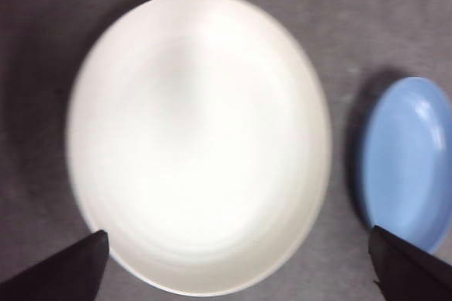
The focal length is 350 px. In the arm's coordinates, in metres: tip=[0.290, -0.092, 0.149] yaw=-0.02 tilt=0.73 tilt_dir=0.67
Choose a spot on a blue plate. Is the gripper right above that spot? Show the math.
Blue plate: at (411, 160)
Where the gripper would land: (132, 213)
Gap right in the image ≈ 0.328 m
Gap up in the image ≈ 0.043 m
Image right, in the arm's axes = (cos(yaw), sin(yaw)) = (cos(-0.02), sin(-0.02)) = (1.000, -0.020)
Image up, in the arm's axes = (-sin(yaw), cos(yaw)) = (0.020, 1.000)
Move = gap right × image right + gap up × image up = 0.328 × (1.000, -0.020) + 0.043 × (0.020, 1.000) = (0.329, 0.036) m
Goal = tip + move = (0.290, -0.092) + (0.329, 0.036) = (0.619, -0.056) m
Length of the move = √(0.329² + 0.036²) = 0.331 m
Lined up (within 0.02 m)? 0.331 ≥ 0.02, so no
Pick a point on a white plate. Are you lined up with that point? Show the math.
White plate: at (200, 141)
Where the gripper would land: (132, 213)
Gap right in the image ≈ 0.050 m
Gap up in the image ≈ 0.049 m
Image right, in the arm's axes = (cos(yaw), sin(yaw)) = (cos(-0.02), sin(-0.02)) = (1.000, -0.020)
Image up, in the arm's axes = (-sin(yaw), cos(yaw)) = (0.020, 1.000)
Move = gap right × image right + gap up × image up = 0.050 × (1.000, -0.020) + 0.049 × (0.020, 1.000) = (0.051, 0.048) m
Goal = tip + move = (0.290, -0.092) + (0.051, 0.048) = (0.341, -0.044) m
Length of the move = √(0.051² + 0.048²) = 0.070 m
Lined up (within 0.02 m)? 0.070 ≥ 0.02, so no
